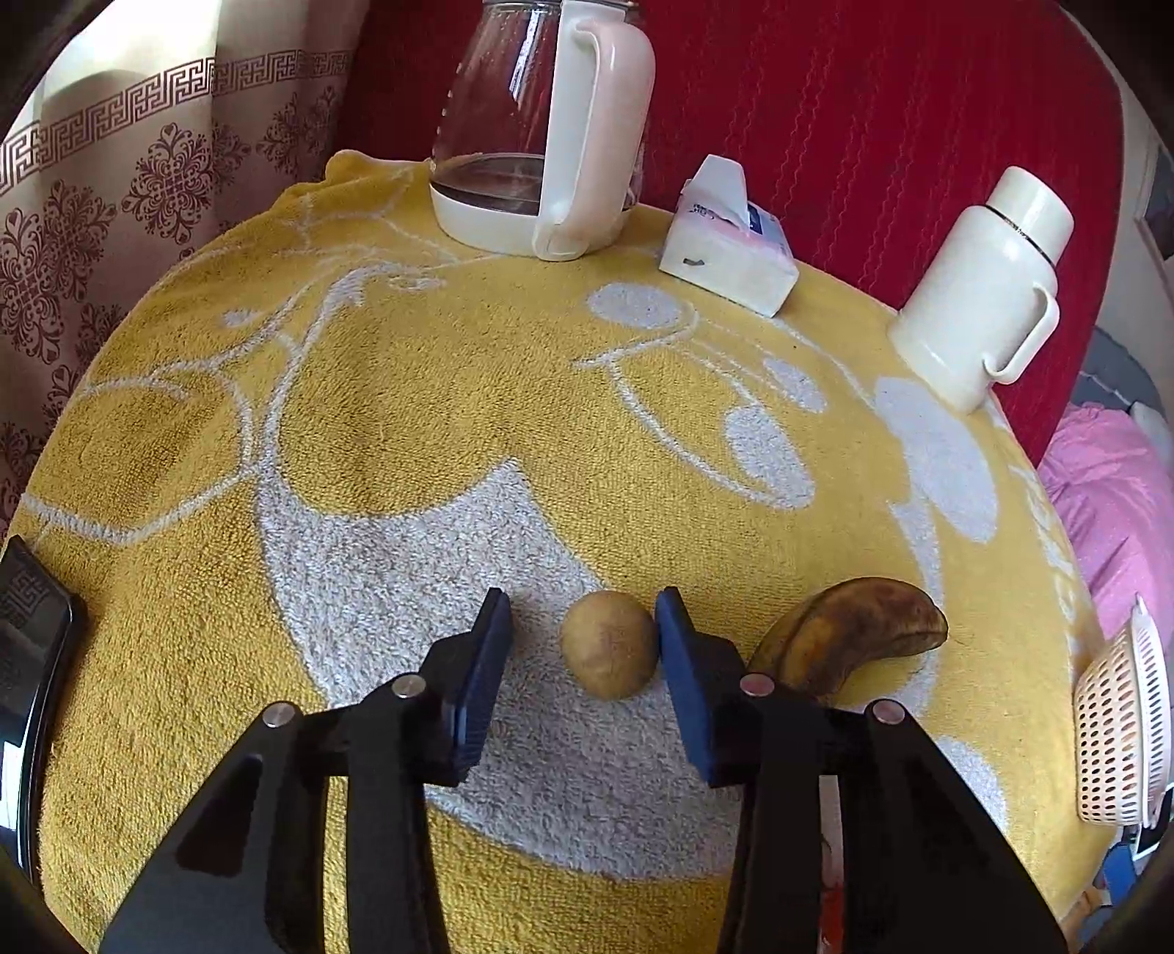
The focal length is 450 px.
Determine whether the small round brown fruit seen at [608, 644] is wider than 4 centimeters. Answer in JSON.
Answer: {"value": false}
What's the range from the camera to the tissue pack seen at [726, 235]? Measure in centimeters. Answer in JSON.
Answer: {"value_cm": 25.3}
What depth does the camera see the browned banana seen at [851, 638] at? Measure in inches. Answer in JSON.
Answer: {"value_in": 4.5}
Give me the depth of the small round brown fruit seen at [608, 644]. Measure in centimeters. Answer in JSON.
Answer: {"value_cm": 10.6}
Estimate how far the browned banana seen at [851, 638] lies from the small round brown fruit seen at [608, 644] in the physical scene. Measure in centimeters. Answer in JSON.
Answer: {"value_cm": 7.6}
